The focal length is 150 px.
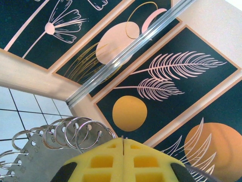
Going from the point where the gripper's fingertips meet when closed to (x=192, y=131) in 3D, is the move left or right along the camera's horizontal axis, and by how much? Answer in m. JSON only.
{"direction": "right", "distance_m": 0.310}

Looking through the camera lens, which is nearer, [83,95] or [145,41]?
[145,41]

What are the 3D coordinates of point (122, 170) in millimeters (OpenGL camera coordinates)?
(1, -31, -60)

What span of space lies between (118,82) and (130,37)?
239 millimetres

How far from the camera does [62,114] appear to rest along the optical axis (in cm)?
67.9

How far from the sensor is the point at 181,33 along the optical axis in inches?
29.27

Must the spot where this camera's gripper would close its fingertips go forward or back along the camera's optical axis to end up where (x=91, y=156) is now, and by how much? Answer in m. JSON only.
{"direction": "back", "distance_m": 0.024}

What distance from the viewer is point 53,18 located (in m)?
0.449

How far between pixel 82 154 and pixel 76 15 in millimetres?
514

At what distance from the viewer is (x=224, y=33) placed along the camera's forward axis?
67.8 centimetres

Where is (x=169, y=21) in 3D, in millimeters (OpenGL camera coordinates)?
(253, 365, -769)

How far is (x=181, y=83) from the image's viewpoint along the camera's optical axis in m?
0.698

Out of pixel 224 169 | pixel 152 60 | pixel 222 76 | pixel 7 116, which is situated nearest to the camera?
pixel 7 116

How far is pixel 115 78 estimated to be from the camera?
2.664 ft

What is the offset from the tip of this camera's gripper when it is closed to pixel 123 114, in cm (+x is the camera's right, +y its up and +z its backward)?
(1.7, -7.7, -66.3)

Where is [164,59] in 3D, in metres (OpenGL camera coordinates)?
(0.220, 0.160, -0.746)

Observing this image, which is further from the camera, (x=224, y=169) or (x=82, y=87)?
(x=82, y=87)

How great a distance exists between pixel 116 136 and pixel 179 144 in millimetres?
289

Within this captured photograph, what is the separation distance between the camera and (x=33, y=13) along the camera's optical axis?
406 millimetres

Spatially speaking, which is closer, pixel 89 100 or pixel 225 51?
pixel 225 51

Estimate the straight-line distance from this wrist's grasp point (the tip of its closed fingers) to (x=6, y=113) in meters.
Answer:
0.477

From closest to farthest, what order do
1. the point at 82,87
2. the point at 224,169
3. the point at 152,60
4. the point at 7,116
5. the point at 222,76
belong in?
the point at 7,116 < the point at 224,169 < the point at 222,76 < the point at 152,60 < the point at 82,87

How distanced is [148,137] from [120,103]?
21.3cm

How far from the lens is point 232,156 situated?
58.0cm

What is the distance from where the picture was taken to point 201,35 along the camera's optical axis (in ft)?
2.328

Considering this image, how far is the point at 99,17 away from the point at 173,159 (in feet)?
1.882

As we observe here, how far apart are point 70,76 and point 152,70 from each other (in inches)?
15.84
